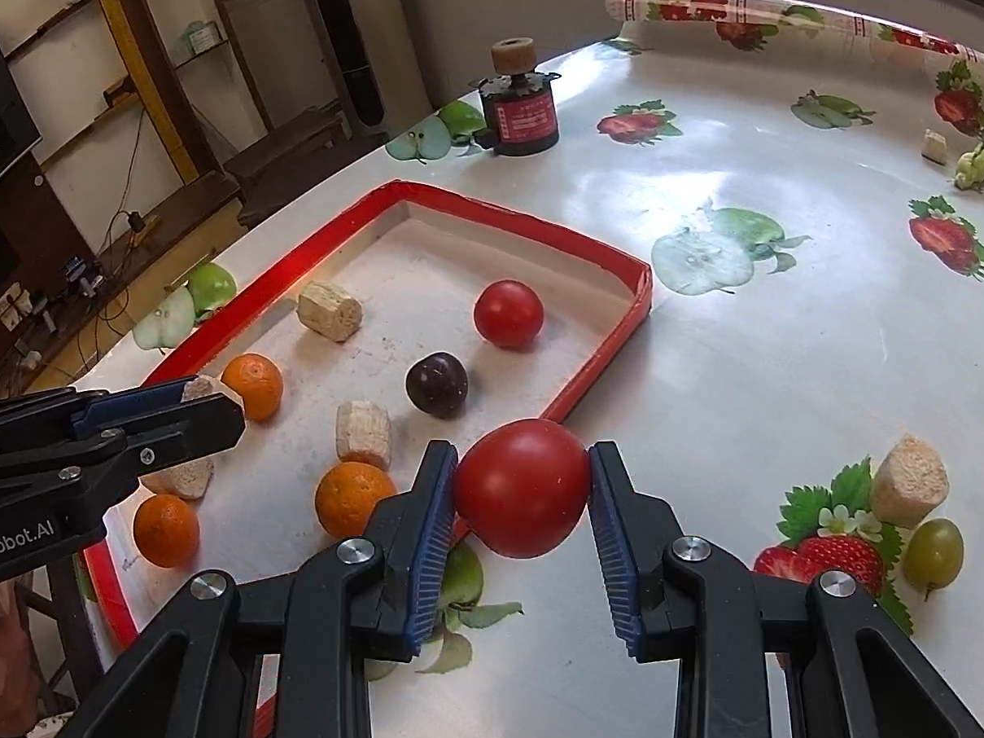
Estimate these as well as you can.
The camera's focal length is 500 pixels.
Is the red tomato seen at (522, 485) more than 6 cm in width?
No.

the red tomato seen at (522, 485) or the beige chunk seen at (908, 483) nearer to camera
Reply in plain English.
Checking the red tomato seen at (522, 485) against the beige chunk seen at (908, 483), the one with less depth is the red tomato.

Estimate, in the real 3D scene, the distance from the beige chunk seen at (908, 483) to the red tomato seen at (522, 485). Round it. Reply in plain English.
The Euclidean distance from the beige chunk seen at (908, 483) to the red tomato seen at (522, 485) measures 6 in.

